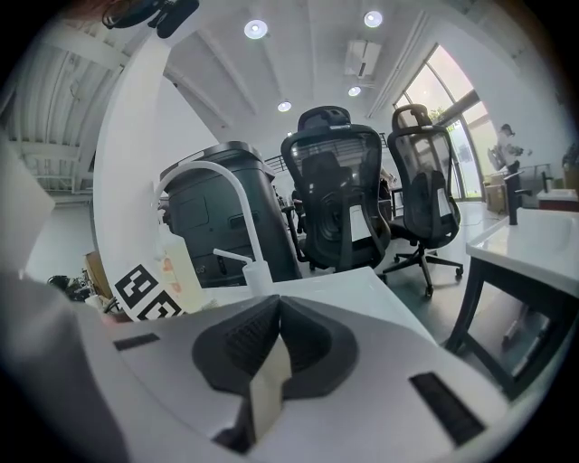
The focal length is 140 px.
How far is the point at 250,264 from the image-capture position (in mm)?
284

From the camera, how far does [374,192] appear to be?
2.056 feet

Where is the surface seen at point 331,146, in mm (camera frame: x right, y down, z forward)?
(211, -381, 542)

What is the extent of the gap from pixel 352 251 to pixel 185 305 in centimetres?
67.2

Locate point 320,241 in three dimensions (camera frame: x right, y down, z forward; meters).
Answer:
(0.178, 0.057, 0.665)

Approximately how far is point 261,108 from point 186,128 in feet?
12.79

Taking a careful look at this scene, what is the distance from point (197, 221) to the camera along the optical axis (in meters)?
0.53

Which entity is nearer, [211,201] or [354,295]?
[354,295]

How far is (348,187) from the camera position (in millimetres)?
608

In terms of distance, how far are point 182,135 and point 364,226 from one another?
2619 millimetres

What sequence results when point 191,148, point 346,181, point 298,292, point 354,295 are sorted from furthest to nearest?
point 191,148 → point 346,181 → point 298,292 → point 354,295

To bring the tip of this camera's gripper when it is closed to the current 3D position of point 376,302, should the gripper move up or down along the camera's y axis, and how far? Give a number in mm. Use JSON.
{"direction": "down", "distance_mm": 79}

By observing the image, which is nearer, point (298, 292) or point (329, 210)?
point (298, 292)

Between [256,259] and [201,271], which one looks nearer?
[256,259]

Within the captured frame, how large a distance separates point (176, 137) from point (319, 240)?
7.799 feet

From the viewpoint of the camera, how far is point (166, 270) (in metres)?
0.30

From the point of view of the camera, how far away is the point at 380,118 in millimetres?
4197

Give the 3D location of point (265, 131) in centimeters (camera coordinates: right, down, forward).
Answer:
(-75.2, -387.8, 465.1)

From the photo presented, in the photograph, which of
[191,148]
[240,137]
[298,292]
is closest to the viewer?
[298,292]

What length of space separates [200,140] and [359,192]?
2717mm

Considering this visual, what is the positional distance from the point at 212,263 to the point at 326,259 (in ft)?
1.70

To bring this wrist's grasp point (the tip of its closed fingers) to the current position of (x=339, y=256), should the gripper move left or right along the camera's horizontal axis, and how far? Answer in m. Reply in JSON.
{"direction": "right", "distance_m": 0.259}

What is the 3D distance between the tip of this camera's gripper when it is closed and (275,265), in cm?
47.1

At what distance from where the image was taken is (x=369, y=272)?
290 mm

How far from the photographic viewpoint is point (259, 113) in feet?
13.87

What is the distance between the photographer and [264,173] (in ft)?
1.96

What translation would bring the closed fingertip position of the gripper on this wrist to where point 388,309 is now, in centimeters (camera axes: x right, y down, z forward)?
(17.8, 7.8, 6.8)
